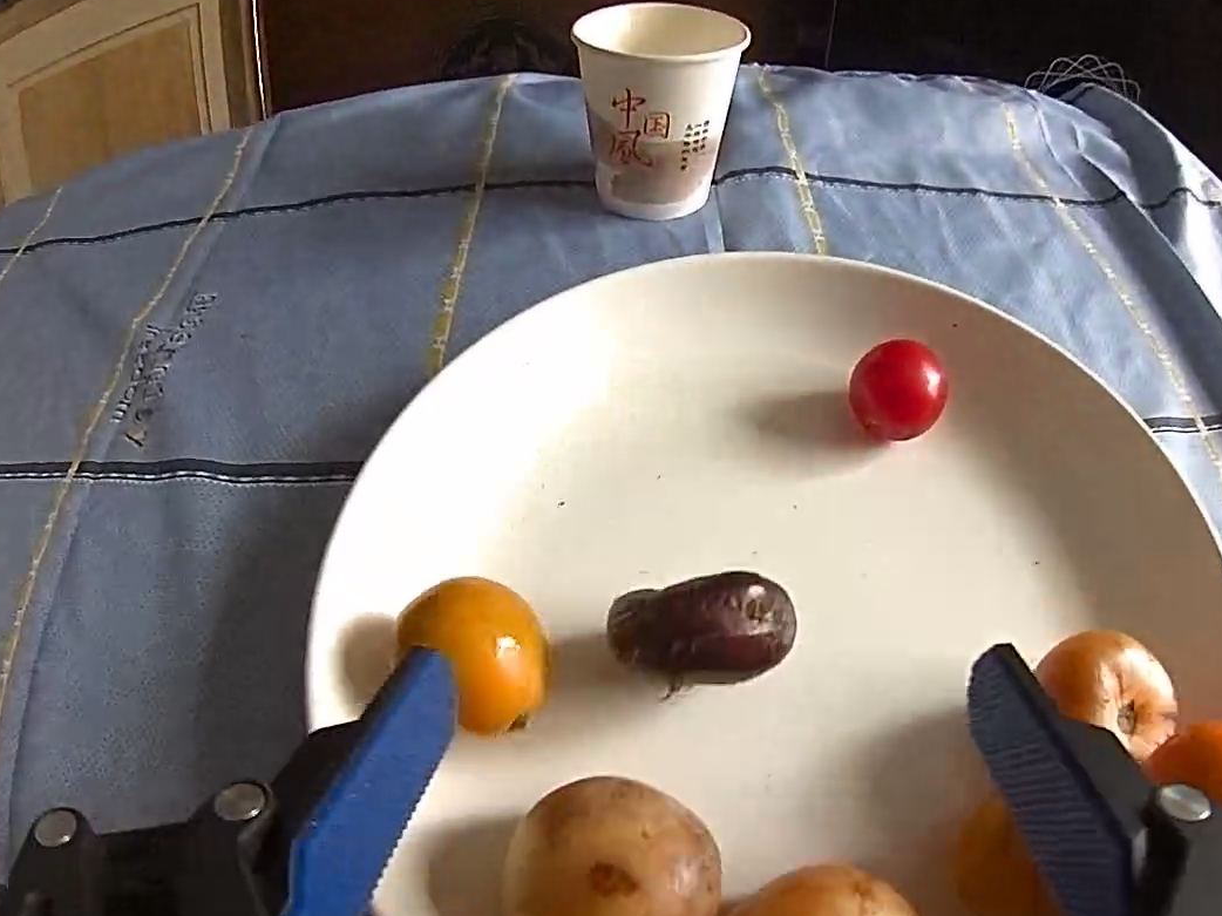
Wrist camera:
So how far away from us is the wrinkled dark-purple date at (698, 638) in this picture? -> Depth: 160 mm.
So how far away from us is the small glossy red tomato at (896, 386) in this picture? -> Depth: 216 mm.
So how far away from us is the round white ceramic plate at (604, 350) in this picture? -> Depth: 223 mm.
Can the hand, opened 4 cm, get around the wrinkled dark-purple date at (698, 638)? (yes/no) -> yes
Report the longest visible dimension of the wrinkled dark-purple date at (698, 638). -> Roughly 45 mm at its longest.
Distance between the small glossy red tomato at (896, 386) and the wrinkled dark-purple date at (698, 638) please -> They're about 103 mm apart.
